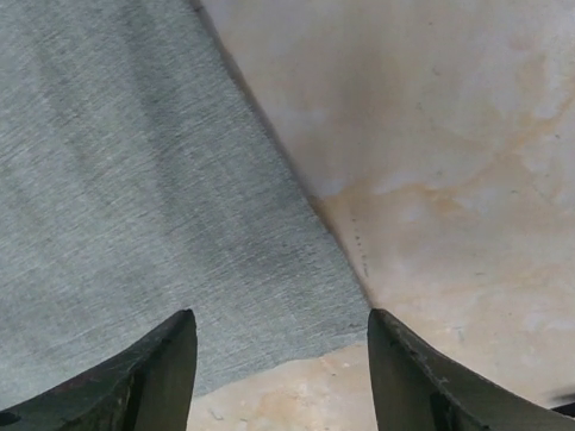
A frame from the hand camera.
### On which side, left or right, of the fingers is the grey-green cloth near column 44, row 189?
left

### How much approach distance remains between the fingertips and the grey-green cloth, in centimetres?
4.2cm

